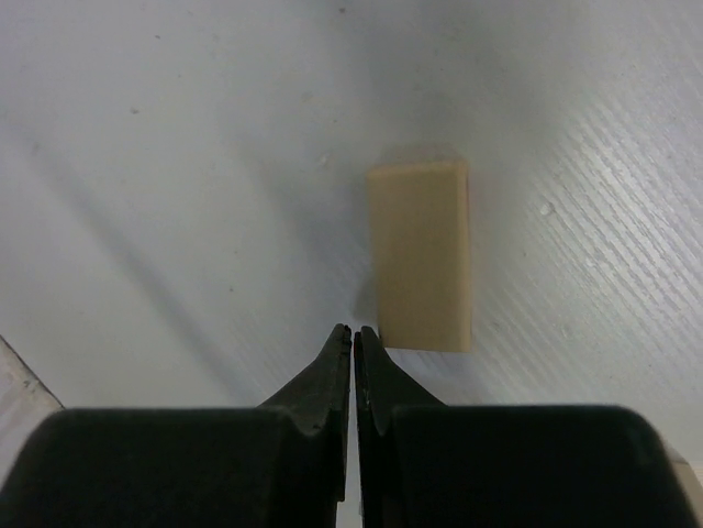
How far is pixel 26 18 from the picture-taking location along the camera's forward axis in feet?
0.532

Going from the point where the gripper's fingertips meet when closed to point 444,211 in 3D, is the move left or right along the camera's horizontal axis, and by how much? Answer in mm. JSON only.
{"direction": "right", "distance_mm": 28}

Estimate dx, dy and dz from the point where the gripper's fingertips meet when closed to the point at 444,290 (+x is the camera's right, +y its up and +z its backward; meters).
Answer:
(0.029, 0.016, 0.014)

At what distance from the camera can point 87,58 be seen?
15.9 centimetres

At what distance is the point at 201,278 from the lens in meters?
0.175

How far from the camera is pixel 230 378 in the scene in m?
0.188

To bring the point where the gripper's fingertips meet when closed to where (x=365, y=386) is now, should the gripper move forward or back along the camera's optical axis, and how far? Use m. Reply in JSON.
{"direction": "back", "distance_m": 0.054}

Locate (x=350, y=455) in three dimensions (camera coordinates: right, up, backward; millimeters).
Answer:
(-2, -50, -115)

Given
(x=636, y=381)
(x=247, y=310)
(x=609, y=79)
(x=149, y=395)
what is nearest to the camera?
(x=609, y=79)

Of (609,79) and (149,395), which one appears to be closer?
(609,79)

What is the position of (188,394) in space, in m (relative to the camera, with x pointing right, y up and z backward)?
(-0.078, -0.059, -0.200)

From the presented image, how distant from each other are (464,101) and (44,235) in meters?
0.191

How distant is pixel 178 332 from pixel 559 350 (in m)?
0.153

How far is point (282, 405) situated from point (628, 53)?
0.393 feet

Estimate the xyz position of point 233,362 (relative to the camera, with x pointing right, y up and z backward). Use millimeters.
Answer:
(-53, -41, -185)

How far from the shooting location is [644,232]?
0.121 meters

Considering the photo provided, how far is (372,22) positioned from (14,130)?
6.33 inches

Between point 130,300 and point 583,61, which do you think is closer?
point 583,61

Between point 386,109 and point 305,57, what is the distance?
3.0 centimetres

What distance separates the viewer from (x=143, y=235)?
178mm

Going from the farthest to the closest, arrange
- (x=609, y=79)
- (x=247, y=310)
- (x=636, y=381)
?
(x=247, y=310)
(x=636, y=381)
(x=609, y=79)

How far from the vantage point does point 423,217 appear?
130mm

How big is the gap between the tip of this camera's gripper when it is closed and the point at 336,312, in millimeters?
15

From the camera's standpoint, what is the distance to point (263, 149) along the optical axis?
14.9 centimetres

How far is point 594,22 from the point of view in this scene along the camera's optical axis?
4.32 inches

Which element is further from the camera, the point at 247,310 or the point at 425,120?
the point at 247,310

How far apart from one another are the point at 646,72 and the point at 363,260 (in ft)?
0.314
